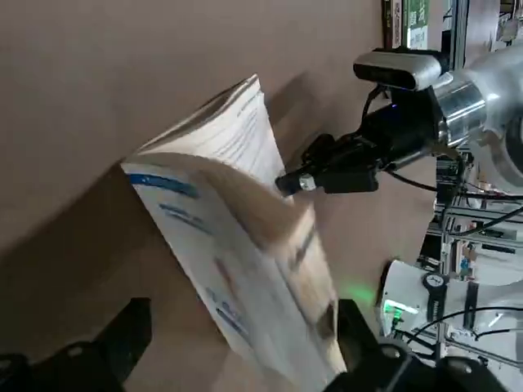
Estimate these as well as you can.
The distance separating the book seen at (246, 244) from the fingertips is 0.029m.
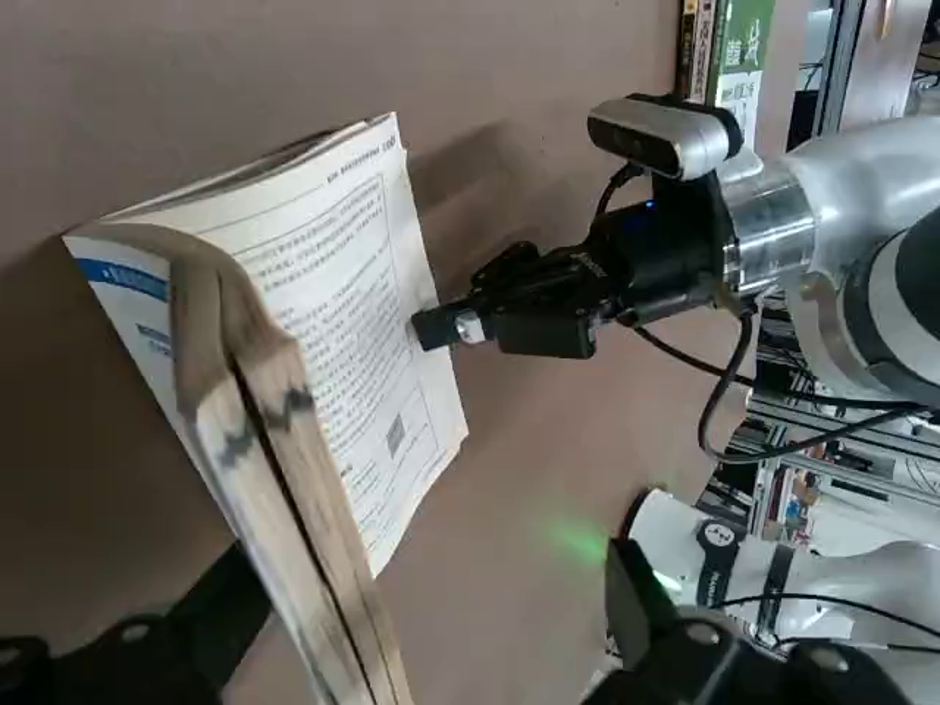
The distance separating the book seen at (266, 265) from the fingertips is 0.144m.
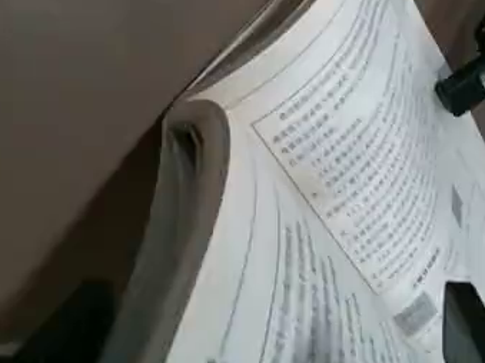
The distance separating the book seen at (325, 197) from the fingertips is 0.088m.
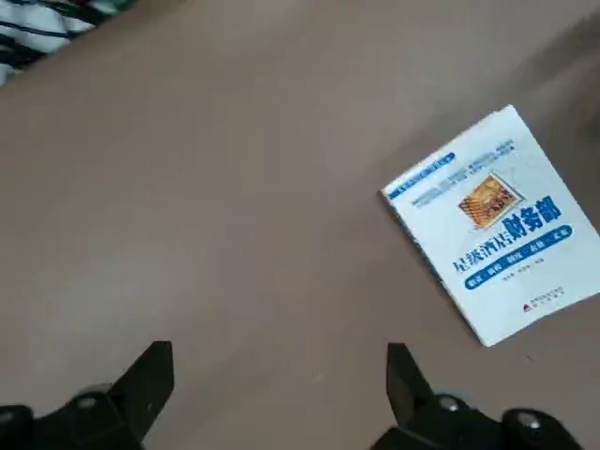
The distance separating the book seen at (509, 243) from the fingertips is 0.375m.
